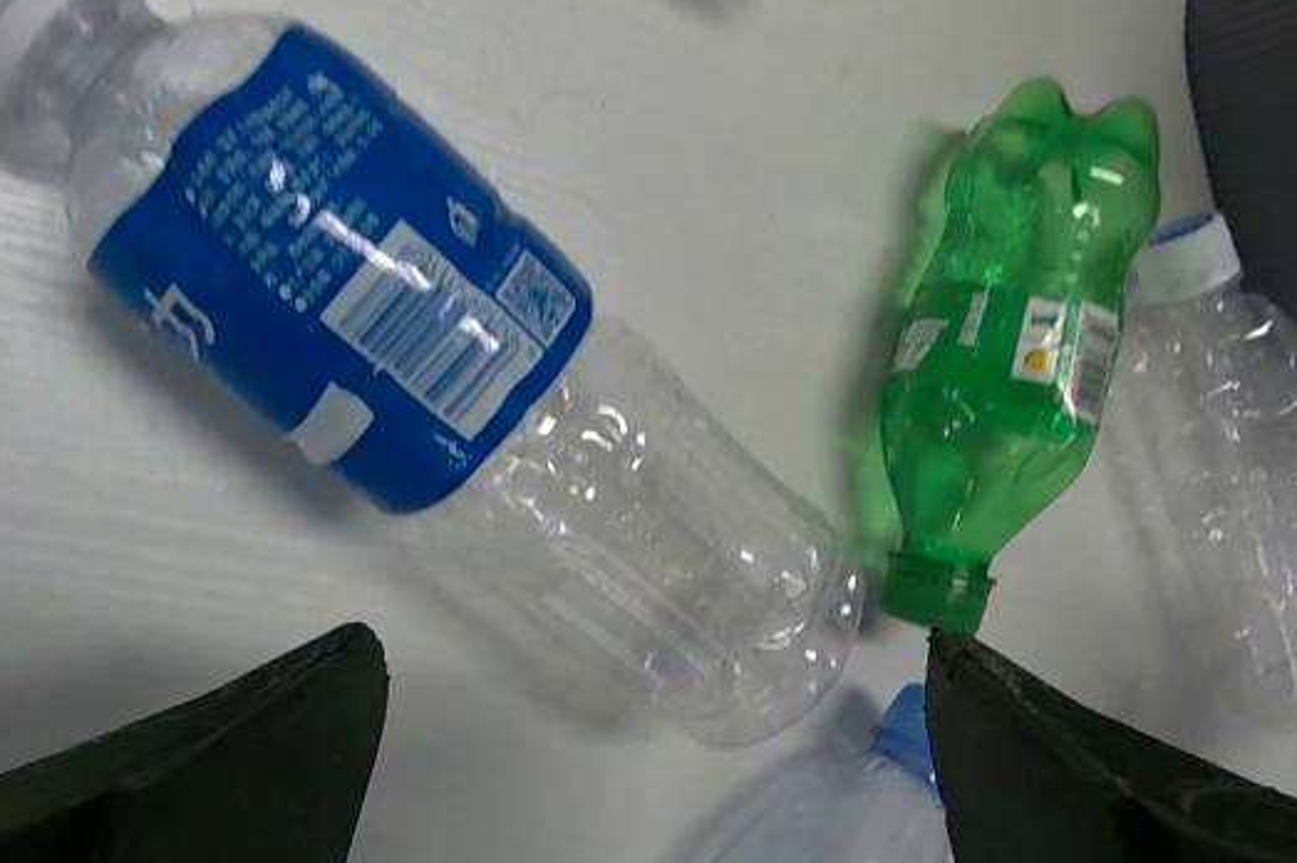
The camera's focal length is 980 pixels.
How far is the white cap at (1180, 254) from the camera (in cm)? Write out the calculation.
Physical size ≈ 2.7 cm
Opposite edges: (1170, 223), (1194, 296)
Size in pixels = sqrt((1194 - 1170)^2 + (296 - 223)^2) = 77 px
Depth = focal length * physical size / size in pixels = 980 * 2.7 / 77 = 34.4 cm
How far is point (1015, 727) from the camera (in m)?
0.106
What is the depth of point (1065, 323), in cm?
26.2
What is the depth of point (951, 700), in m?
0.133
